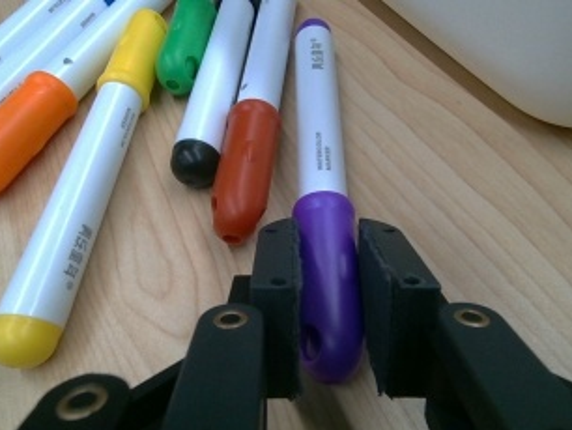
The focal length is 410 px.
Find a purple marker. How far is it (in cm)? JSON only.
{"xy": [329, 309], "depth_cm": 8.1}
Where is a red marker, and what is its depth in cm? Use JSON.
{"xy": [242, 182], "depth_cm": 11.1}
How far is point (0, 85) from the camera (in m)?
0.136
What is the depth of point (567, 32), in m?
0.116
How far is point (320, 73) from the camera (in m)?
0.135
